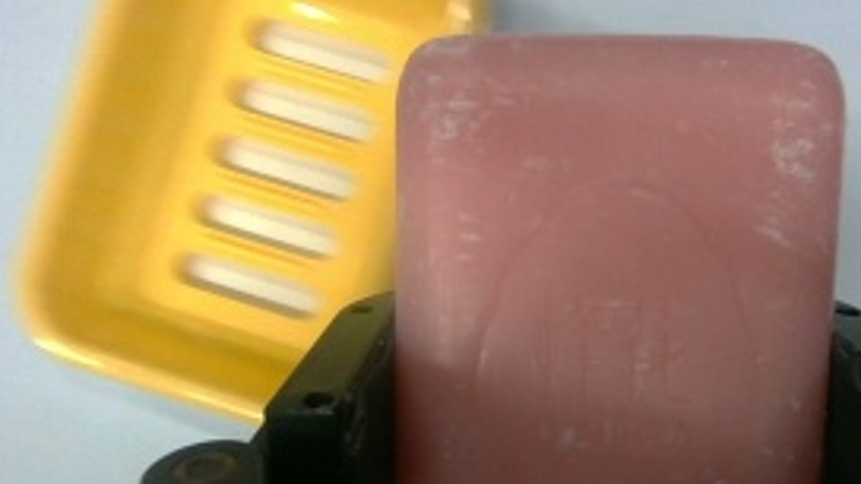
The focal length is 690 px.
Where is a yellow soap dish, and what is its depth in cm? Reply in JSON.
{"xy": [210, 242], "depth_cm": 19.5}
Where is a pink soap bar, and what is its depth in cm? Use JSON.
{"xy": [618, 162], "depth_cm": 6.8}
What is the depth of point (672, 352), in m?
0.070
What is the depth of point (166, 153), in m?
0.191
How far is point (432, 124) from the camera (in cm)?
7.0
